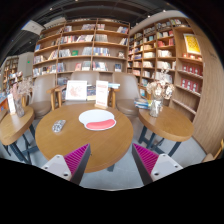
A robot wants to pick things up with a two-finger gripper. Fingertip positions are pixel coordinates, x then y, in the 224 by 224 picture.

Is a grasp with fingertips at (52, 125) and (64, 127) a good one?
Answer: Yes

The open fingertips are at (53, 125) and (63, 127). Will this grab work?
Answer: Yes

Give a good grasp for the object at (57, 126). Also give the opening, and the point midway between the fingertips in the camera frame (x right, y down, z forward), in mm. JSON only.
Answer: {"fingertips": [[52, 125], [65, 127]], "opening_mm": 89, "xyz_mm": [-302, 83, 423]}

